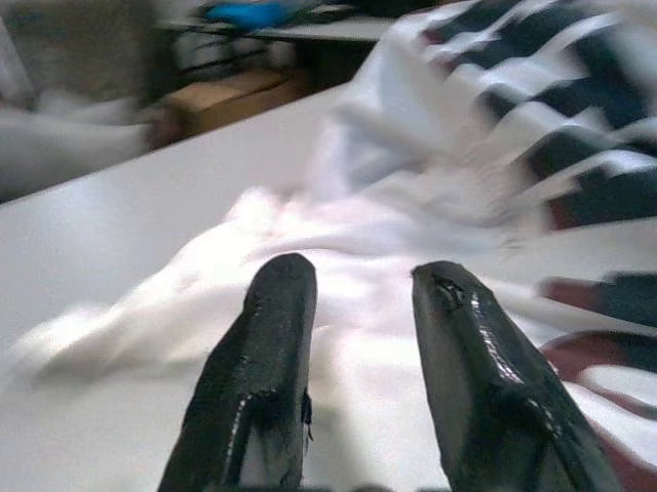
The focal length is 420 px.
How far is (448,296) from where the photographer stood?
7.5cm

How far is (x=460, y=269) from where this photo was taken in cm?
8.6

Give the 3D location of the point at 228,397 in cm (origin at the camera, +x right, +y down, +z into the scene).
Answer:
(-1.5, 2.1, 5.9)

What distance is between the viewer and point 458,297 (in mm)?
74

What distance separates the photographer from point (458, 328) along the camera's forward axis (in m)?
0.07

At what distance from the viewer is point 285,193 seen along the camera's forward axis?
1.315ft

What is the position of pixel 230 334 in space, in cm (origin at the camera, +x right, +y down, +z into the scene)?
(-1.7, 1.4, 7.0)

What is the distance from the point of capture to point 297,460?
0.214 feet

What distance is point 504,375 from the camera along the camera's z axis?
61 mm

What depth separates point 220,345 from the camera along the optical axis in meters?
0.07

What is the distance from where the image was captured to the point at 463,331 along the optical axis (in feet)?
0.23
